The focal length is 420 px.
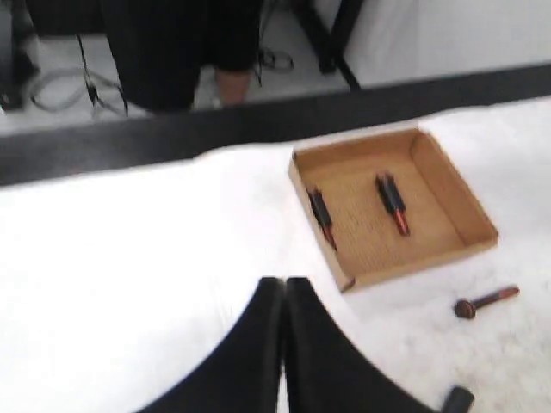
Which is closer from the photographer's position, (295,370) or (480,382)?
(295,370)

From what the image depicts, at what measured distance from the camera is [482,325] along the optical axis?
0.394 meters

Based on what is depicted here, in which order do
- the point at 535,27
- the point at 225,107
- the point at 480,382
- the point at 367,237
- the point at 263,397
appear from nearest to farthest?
the point at 263,397, the point at 480,382, the point at 367,237, the point at 225,107, the point at 535,27

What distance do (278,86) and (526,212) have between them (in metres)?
1.150

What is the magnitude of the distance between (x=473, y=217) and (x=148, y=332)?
32.3cm

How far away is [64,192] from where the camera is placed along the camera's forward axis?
40.8cm

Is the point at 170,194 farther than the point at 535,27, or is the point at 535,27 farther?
the point at 535,27

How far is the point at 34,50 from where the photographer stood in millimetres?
1506

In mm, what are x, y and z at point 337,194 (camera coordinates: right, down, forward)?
(65, 7, 451)

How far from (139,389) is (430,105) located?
1.504ft

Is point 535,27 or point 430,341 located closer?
point 430,341

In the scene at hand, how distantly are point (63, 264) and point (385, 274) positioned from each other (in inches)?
10.86

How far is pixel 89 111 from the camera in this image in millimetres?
1383

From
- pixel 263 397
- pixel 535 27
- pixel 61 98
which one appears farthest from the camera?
pixel 61 98

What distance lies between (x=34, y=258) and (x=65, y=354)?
9.0 cm

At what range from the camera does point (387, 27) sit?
129.9 centimetres

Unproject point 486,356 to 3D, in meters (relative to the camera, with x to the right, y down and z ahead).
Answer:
(0.186, 0.149, 0.379)

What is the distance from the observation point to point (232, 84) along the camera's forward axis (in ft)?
3.708

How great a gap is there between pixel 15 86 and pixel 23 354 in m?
1.320

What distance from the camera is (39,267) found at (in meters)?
0.364

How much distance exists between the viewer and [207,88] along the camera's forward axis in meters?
1.454

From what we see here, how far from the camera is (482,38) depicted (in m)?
0.990

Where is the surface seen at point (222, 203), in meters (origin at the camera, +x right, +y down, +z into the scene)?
(-0.054, 0.016, 0.424)
